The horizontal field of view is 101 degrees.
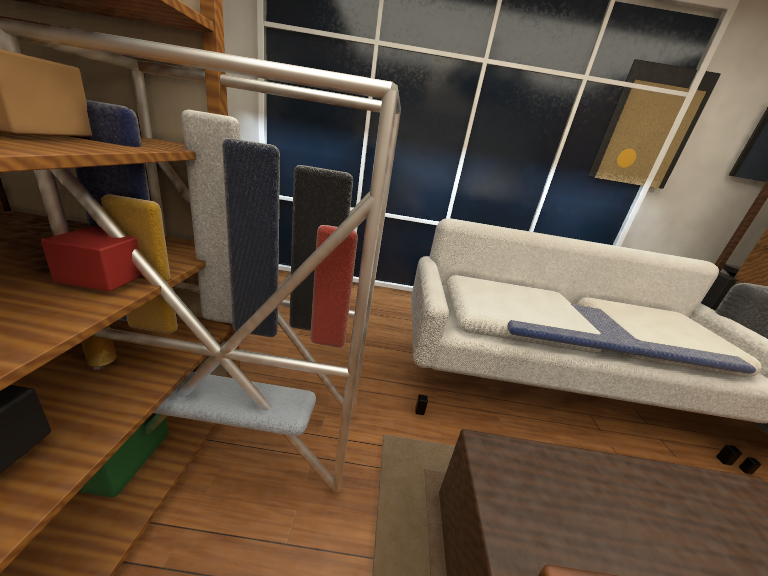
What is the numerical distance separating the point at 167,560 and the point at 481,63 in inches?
143.23

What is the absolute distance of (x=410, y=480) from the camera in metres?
1.56

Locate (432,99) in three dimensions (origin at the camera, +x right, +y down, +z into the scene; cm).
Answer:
(42.9, -166.6, 278.5)

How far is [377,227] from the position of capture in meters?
0.94

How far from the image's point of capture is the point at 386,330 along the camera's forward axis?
2.81 m

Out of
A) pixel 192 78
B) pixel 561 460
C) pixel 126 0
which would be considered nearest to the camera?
pixel 126 0

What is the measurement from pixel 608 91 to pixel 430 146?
5.048 feet

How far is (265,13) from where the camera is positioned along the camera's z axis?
261.8cm

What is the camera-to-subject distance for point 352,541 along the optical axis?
130.1 cm

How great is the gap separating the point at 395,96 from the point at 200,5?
88.0cm

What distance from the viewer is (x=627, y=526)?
107.2cm

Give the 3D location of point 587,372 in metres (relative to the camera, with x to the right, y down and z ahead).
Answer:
(1.121, 0.466, 1.736)

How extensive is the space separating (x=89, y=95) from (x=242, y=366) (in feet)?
5.17

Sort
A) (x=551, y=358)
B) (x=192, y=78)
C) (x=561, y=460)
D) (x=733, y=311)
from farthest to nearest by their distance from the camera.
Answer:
(x=733, y=311)
(x=551, y=358)
(x=561, y=460)
(x=192, y=78)

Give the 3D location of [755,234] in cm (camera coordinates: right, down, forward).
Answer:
(370.1, -53.3, 313.9)

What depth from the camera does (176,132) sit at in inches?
50.85

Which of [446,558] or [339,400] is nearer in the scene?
[446,558]

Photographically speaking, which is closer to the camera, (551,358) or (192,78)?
(192,78)

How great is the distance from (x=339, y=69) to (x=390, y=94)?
2438 mm

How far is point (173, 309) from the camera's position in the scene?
110.0cm

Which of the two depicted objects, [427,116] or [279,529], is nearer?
[279,529]

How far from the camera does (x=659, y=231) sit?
10.452 ft

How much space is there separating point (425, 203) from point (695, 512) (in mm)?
2704
